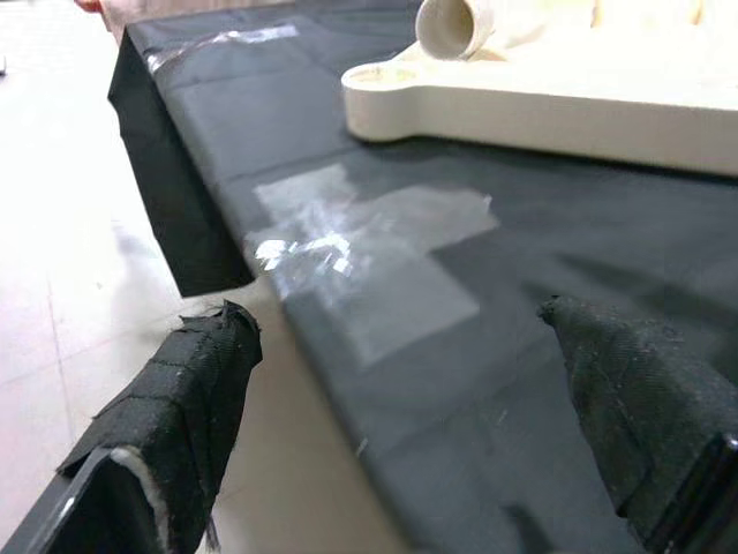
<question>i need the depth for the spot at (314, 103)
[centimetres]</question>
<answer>About 38.2 cm</answer>
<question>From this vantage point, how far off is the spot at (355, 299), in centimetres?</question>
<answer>About 21.1 cm</answer>
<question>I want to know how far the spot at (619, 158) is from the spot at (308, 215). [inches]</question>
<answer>About 7.6 in</answer>
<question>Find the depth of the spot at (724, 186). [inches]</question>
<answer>About 10.2 in</answer>
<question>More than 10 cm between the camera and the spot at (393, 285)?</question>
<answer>Yes</answer>
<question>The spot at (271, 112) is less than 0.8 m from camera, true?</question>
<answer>Yes</answer>
